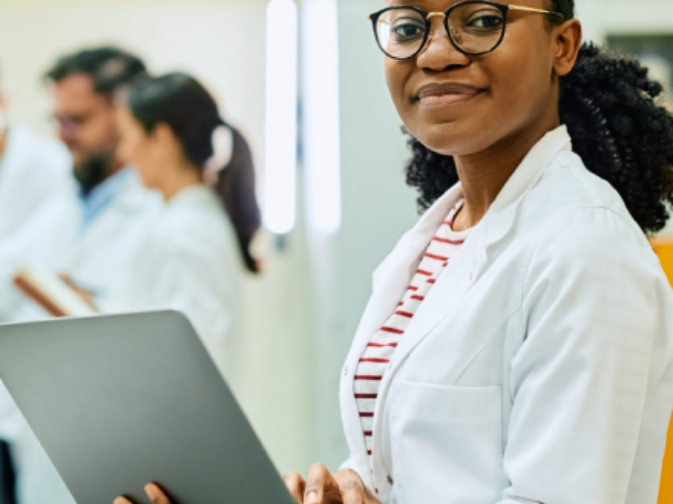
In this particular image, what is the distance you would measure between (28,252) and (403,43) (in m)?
2.23

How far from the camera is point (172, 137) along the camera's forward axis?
7.30 ft

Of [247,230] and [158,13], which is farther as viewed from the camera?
[158,13]

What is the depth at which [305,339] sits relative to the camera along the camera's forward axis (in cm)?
362

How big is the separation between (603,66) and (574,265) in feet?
0.99

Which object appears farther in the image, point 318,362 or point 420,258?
point 318,362

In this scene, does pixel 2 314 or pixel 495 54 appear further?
pixel 2 314

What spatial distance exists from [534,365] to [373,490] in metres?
0.24

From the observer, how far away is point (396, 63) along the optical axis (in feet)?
3.45

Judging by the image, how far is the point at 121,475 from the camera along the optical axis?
37.8 inches

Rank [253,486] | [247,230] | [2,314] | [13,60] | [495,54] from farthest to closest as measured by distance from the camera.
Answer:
[13,60]
[2,314]
[247,230]
[495,54]
[253,486]

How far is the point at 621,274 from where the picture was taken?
922mm

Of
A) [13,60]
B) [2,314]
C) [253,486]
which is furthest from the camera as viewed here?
[13,60]

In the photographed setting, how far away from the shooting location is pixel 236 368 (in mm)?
2322

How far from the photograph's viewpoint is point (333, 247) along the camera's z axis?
9.79 ft

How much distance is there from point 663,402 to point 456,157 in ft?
0.96

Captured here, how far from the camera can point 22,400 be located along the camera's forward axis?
98cm

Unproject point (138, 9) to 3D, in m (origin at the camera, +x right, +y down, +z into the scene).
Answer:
(-0.63, -0.77, 3.69)

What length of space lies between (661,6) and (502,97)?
2.18 metres

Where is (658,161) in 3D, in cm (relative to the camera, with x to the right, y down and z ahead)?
(30, -8, 114)

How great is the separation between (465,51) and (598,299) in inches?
9.5

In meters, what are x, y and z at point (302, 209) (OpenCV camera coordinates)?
(-0.11, -0.13, 3.60)

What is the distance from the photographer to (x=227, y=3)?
3723mm
